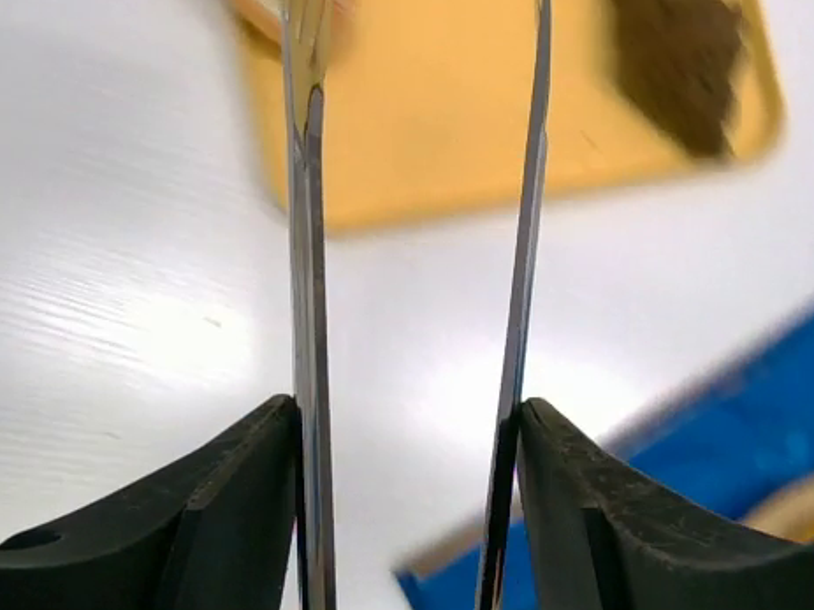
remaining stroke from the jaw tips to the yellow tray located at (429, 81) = 24.3 cm
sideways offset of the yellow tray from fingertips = 0.3 cm right
